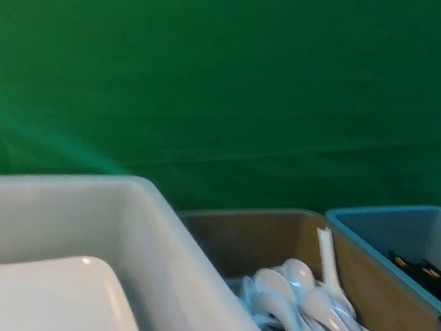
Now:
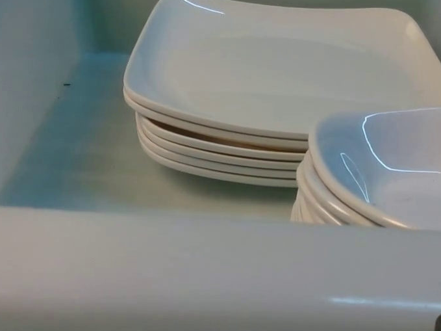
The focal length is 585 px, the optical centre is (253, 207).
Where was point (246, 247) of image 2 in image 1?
out of view
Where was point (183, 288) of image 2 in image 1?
out of view
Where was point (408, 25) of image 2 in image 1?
[105, 272]
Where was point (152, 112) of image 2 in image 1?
out of view
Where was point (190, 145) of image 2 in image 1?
out of view
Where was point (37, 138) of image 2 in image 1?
out of view
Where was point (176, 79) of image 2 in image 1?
out of view
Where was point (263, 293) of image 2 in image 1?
out of view
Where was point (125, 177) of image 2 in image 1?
out of view
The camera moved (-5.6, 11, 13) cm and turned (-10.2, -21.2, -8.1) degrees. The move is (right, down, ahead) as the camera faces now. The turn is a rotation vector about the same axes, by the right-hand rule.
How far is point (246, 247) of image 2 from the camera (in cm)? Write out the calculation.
Match in image 1: out of view, so can't triangulate
Depth: about 12.7 cm
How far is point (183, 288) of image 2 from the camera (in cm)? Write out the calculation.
Match in image 1: out of view, so can't triangulate
Depth: about 11.9 cm
